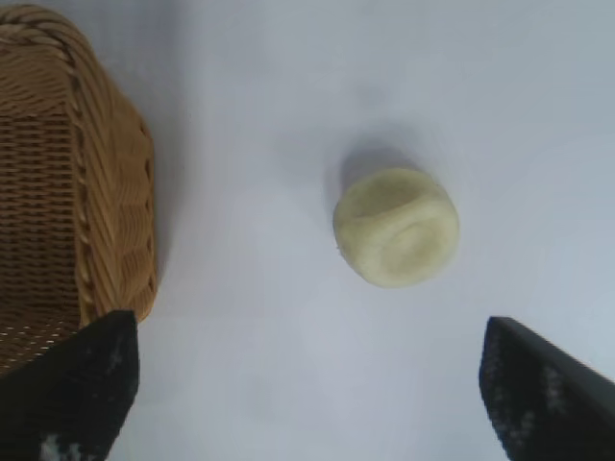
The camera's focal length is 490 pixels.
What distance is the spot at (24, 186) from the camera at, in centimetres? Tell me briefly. The spot at (24, 186) is at a depth of 30.6 centimetres.
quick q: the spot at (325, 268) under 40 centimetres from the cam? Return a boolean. True
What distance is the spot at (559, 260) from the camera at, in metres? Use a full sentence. The distance between the lens and the spot at (559, 260) is 0.249 metres.
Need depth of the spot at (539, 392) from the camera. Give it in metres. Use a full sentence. The spot at (539, 392) lies at roughly 0.096 metres from the camera.
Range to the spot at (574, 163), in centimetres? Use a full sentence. Measured from the camera, the spot at (574, 163) is 24.3 centimetres away.
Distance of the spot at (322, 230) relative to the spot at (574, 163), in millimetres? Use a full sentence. In the real scene, the spot at (574, 163) and the spot at (322, 230) are separated by 131 millimetres, point to point.
